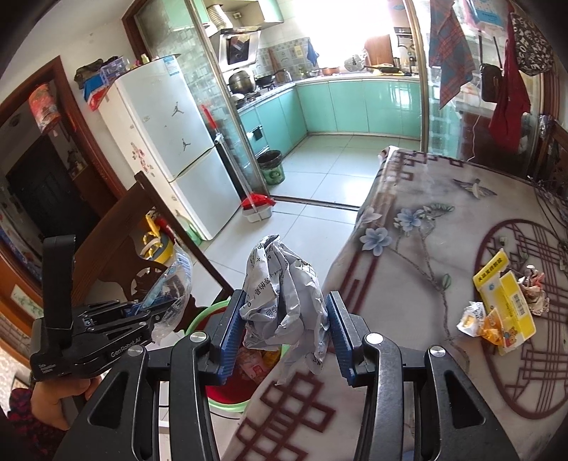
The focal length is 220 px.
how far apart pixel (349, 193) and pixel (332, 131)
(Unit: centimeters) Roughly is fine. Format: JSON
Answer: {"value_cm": 132}
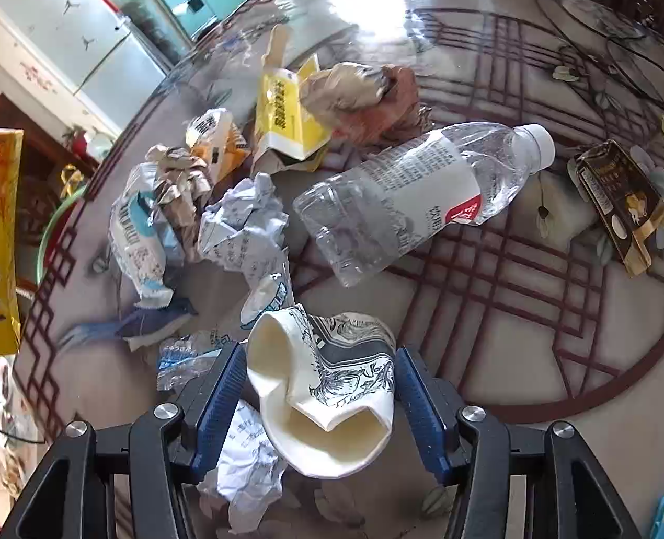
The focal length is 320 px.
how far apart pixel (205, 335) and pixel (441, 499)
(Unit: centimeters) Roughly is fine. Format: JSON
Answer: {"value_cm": 19}
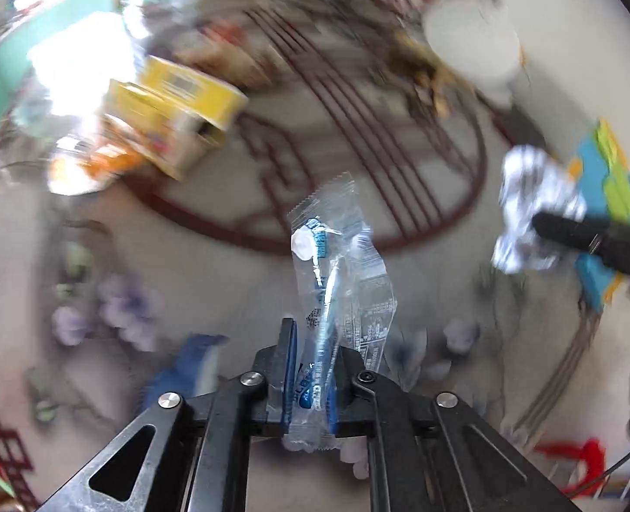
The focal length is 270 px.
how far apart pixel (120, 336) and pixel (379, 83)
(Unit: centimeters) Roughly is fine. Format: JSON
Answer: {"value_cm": 32}
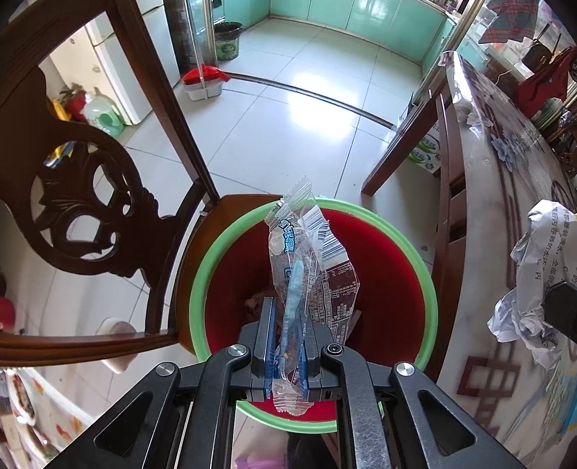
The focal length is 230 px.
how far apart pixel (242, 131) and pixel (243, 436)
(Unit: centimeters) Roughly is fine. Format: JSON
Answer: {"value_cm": 135}
